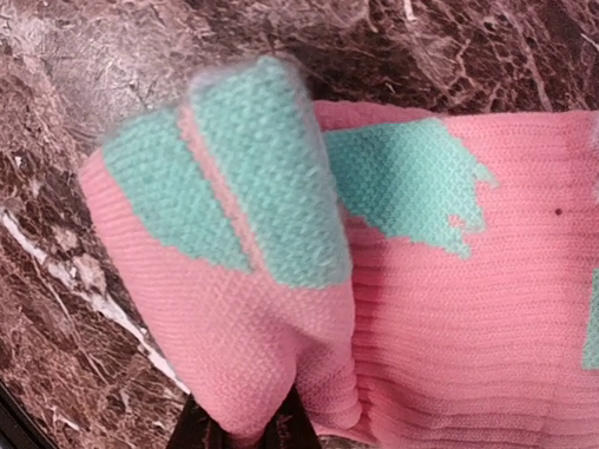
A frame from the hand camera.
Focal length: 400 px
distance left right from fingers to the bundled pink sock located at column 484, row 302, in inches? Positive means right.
1.8
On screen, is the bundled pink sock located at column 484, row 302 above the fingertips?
yes
